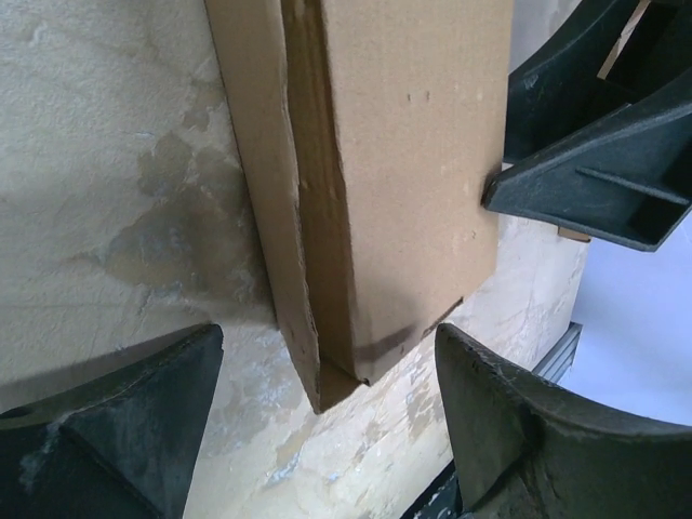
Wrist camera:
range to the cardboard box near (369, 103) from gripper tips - 7.9cm
